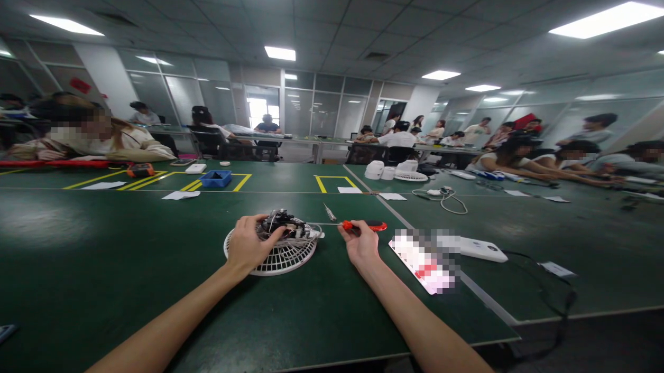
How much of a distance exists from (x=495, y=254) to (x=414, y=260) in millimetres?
260

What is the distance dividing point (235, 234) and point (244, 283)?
0.128m

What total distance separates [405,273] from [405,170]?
863 mm

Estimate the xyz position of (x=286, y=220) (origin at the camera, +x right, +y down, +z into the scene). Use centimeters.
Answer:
(-10.1, 10.0, 35.5)

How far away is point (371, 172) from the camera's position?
41.89 inches

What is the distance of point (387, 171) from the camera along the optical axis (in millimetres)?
1068

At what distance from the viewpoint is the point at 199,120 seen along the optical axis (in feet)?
7.297

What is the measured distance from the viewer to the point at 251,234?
29.6cm

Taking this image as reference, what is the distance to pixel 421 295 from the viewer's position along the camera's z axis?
13.19 inches

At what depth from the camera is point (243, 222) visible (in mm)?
312

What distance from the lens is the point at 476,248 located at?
0.452 m

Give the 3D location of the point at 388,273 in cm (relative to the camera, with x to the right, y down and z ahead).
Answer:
(9.8, 20.2, 29.0)

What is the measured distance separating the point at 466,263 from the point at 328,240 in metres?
0.335

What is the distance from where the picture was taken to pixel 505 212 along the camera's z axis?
777 millimetres

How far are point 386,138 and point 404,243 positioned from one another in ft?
9.318

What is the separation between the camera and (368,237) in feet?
1.102

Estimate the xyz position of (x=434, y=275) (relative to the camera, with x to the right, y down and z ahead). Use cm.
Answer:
(20.8, 24.1, 34.7)
